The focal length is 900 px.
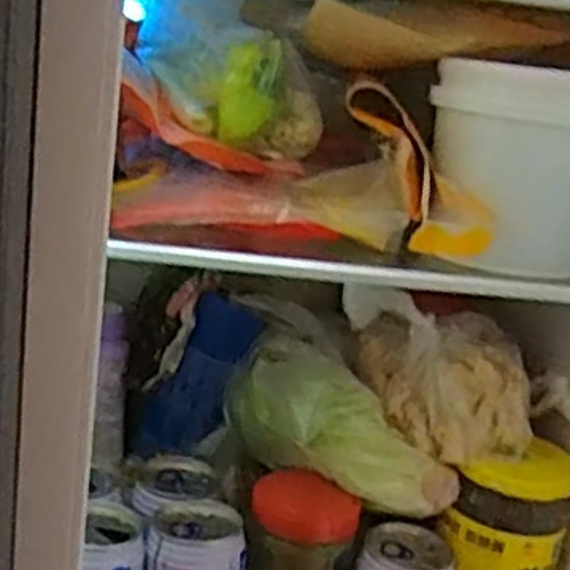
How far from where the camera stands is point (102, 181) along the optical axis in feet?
1.177

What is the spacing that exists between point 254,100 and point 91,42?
0.744 feet

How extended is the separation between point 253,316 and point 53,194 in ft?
1.280

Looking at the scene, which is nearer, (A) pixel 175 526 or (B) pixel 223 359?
(A) pixel 175 526

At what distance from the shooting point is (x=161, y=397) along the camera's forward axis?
2.404 ft

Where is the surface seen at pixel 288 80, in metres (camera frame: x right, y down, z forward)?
(0.002, -0.127, 0.573)

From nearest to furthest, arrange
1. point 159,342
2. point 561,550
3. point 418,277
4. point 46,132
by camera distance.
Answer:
point 46,132, point 418,277, point 561,550, point 159,342

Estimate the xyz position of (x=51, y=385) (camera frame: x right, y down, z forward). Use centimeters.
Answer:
(-9.9, 4.2, 37.6)

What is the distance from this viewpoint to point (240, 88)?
1.830ft

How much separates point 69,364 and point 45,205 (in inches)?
2.69

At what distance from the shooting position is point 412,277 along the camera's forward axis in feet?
1.772

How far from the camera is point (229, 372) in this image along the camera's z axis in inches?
29.07

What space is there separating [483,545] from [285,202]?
25.7 cm

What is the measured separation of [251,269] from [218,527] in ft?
0.560

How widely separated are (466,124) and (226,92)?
154mm

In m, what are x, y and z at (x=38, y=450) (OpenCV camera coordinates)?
(-0.107, 0.072, 0.382)

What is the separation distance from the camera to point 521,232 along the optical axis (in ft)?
1.908

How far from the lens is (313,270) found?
1.727 ft

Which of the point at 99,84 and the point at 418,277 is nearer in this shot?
the point at 99,84

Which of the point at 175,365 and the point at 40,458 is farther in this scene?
the point at 175,365

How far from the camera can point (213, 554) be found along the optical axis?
544 millimetres

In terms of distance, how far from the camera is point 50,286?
14.30 inches

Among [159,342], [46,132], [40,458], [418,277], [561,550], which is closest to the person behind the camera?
[46,132]
